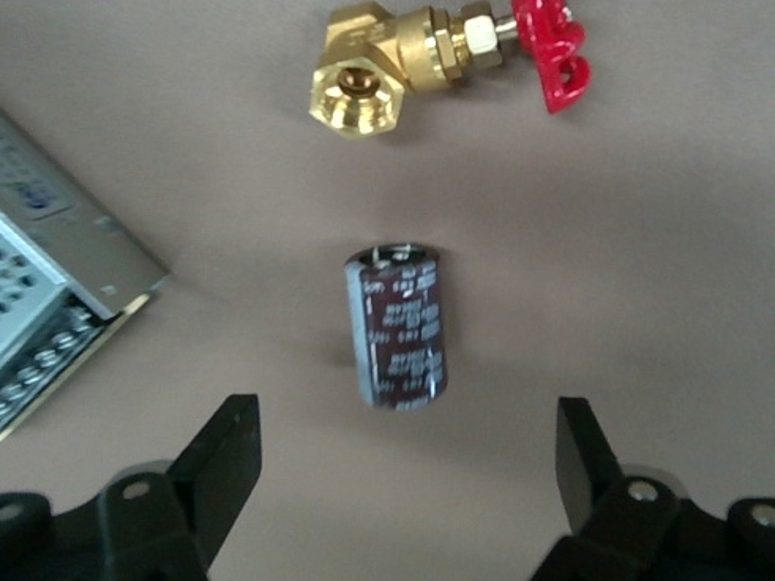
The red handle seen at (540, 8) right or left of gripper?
Right.
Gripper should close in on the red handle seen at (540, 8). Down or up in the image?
Up.
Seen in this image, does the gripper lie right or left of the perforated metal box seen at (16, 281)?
Right.
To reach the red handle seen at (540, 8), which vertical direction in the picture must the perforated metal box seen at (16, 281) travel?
Up.
